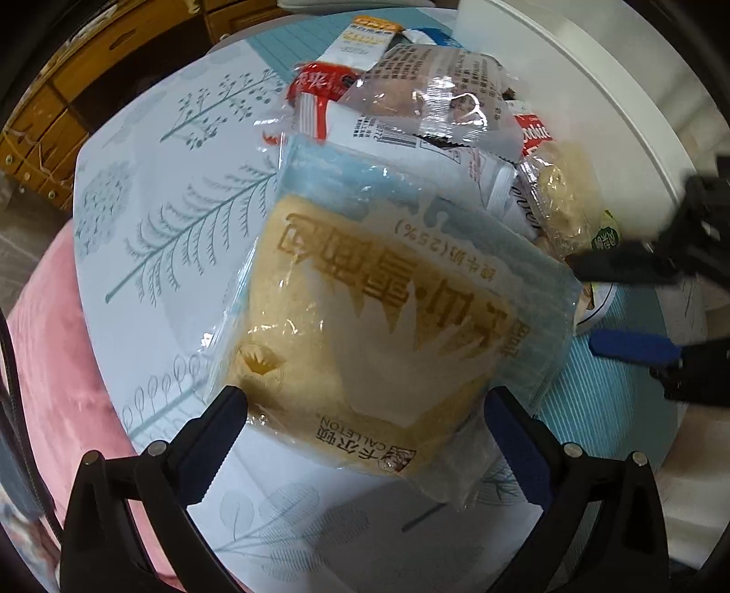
- What's the camera's distance to the point at x=443, y=127?
- around 0.116 meters
- The point at x=443, y=127 from the point at x=336, y=210, distance?
- around 0.079 meters
- What is the true 3D distance from the point at x=498, y=472 to the point at x=358, y=293?
- around 0.138 meters
- What's the depth of the point at x=174, y=227 in this frame?
- around 0.139 meters
- Is the distance from the camera to the point at x=358, y=293 smaller than the distance from the camera to the point at x=498, y=472? Return a boolean.
- true
